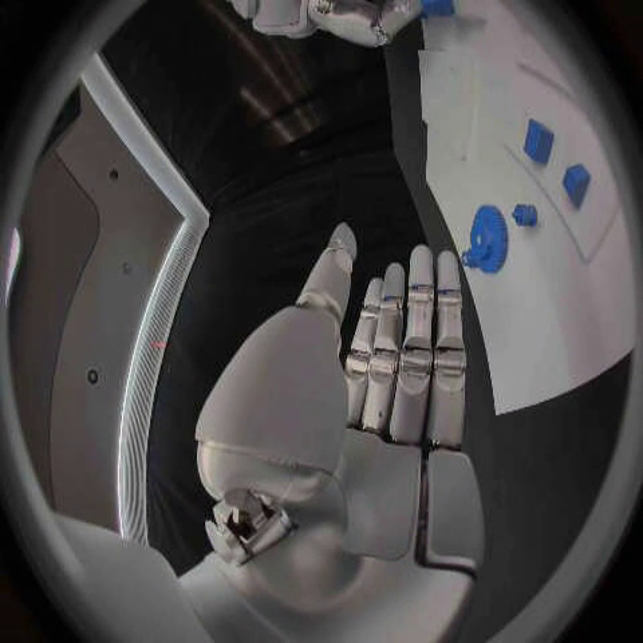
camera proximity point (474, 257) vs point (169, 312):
Point (474, 257)
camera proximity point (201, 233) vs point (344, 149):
Point (344, 149)
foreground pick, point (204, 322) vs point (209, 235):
Point (204, 322)
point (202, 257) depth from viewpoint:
1272 mm
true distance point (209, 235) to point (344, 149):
1237 mm
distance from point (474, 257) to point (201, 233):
1845 mm
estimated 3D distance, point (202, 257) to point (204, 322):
528 mm
